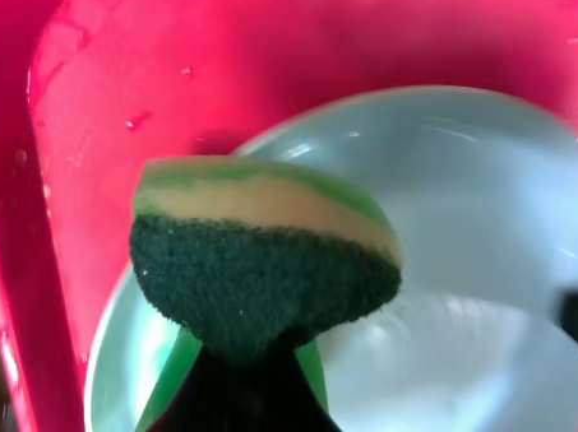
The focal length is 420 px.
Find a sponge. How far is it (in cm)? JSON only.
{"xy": [266, 251], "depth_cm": 7.5}
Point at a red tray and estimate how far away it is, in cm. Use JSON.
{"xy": [177, 60], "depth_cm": 11.2}
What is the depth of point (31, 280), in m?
0.112
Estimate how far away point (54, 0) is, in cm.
9.9
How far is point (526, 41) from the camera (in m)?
0.135
